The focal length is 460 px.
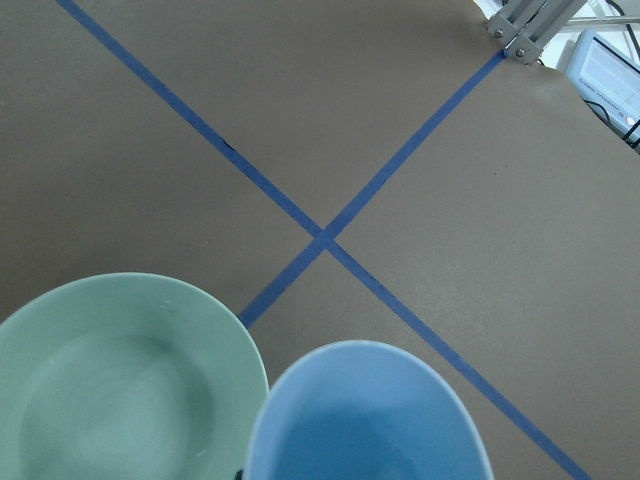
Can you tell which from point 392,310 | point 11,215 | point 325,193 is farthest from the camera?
point 325,193

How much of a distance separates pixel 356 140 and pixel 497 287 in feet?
0.523

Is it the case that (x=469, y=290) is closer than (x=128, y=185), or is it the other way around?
(x=128, y=185)

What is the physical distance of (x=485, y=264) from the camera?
365 mm

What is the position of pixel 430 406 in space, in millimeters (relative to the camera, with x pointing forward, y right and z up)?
(149, 36, -55)

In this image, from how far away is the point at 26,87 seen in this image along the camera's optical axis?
0.276 metres

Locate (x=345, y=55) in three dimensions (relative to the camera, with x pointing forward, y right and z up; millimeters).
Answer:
(409, 22, 162)

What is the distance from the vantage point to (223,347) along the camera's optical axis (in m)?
0.223

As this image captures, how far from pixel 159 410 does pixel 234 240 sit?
0.106 metres

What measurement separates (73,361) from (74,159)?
0.118 meters

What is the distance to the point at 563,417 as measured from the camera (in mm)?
328

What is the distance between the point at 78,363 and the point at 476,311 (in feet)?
0.852

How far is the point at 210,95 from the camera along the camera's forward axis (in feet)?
1.078

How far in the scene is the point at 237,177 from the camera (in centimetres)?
30.7

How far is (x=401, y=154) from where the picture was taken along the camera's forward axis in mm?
382

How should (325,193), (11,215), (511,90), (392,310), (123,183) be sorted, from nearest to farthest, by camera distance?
1. (11,215)
2. (123,183)
3. (392,310)
4. (325,193)
5. (511,90)

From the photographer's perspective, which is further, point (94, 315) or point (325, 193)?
point (325, 193)

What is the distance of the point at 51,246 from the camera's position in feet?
0.790

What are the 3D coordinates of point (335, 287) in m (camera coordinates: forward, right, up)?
(0.300, 0.010, -0.032)

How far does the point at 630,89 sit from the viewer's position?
81.8 cm

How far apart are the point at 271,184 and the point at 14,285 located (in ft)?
0.521

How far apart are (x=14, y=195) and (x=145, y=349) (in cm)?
10.9
